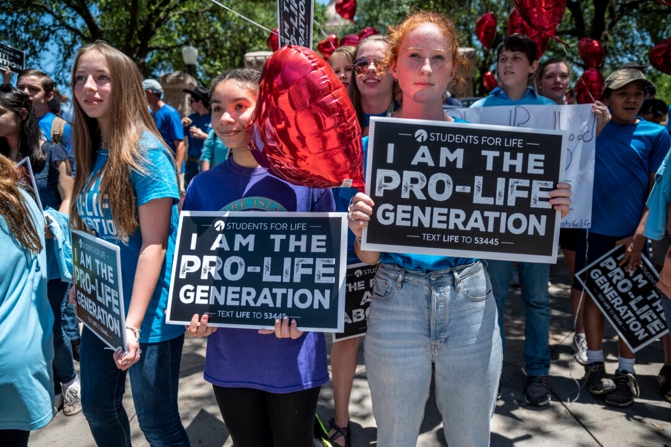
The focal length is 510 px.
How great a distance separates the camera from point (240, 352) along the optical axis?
1.85 meters

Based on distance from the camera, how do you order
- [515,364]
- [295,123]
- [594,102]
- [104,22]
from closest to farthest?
1. [295,123]
2. [594,102]
3. [515,364]
4. [104,22]

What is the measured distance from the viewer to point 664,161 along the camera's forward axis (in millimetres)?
2264

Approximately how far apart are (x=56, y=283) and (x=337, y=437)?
193 cm

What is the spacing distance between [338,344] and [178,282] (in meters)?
1.20

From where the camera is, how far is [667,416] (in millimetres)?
3141

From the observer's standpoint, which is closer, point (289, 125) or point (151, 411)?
point (289, 125)

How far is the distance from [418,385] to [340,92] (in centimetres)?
105

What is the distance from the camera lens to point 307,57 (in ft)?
5.48

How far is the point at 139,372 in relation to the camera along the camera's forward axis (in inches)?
78.0

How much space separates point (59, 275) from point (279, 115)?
2.06m

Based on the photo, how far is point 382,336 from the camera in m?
1.79

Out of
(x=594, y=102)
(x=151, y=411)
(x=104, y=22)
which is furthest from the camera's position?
(x=104, y=22)

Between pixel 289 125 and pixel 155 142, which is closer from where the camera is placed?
pixel 289 125

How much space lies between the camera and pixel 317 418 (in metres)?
2.70

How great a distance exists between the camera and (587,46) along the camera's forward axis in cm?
510

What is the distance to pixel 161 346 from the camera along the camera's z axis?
202 centimetres

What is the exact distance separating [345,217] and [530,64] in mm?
2354

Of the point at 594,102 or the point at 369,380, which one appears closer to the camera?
the point at 369,380

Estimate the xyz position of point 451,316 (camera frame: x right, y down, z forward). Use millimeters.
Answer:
(400, 321, 1748)

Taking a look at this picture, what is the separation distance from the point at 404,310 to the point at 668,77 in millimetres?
28382

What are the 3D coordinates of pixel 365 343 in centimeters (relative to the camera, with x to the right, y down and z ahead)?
(11, 44, 188)

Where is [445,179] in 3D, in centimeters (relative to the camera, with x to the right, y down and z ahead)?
(39, -16, 178)
